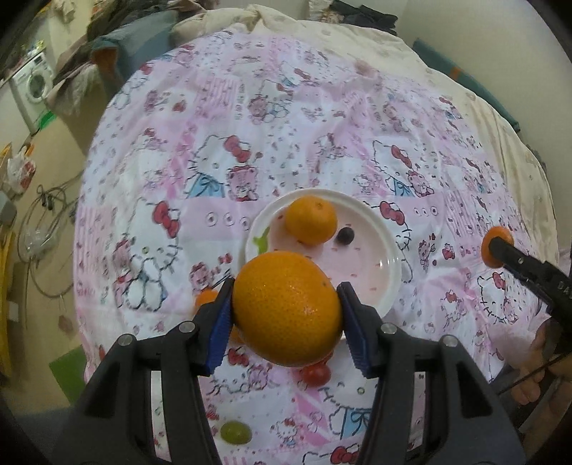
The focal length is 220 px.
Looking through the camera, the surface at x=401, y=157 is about 0.39 m away.
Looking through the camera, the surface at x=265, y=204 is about 0.29 m away.
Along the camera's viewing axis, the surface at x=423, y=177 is 0.37 m out.
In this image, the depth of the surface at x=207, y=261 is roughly 0.24 m.
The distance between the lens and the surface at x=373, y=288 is 0.26 m.
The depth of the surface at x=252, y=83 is 0.40 m.
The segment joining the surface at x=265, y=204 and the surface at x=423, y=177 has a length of 0.32 m.
